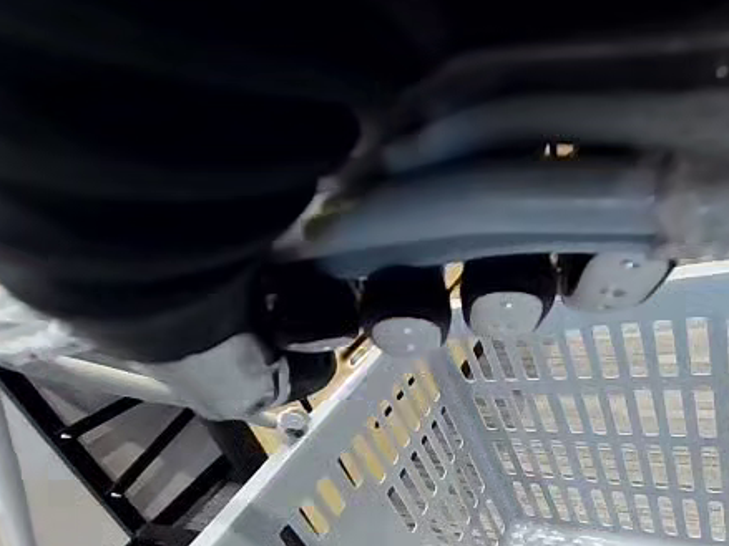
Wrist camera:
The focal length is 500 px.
Input: Does the surface at <361, 433> appear deeper in the image than the surface at <663, 196>? Reply YES or NO.
Output: YES.
Input: how far is it the surface at <361, 433> to the surface at <663, 196>
Output: I'd say 22.2 cm.
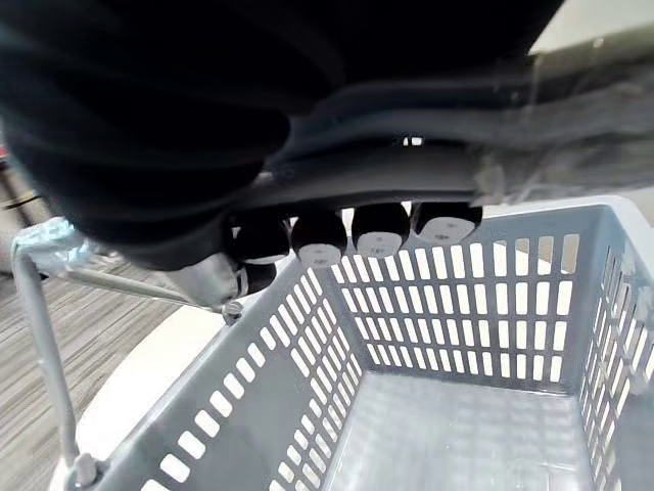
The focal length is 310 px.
Input: Does the surface at <348, 342> appear deeper in the image than the surface at <302, 281>? Reply YES or NO.
Output: YES.
Input: how far is it the surface at <637, 243> to the surface at <348, 342>
Output: I'd say 24.5 cm.
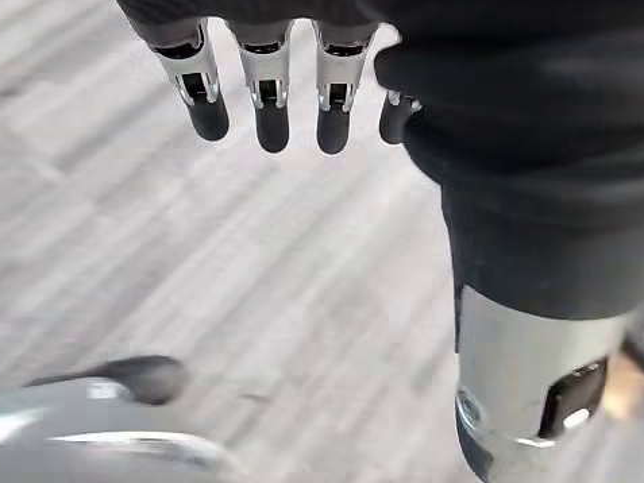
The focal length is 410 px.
Input: Does the surface at <235, 386> appear deeper in the image than the surface at <342, 246>? Reply YES or NO.
Output: NO.
Input: how far is it the surface at <27, 89> to the surface at <235, 386>
Output: I'd say 47.9 cm.
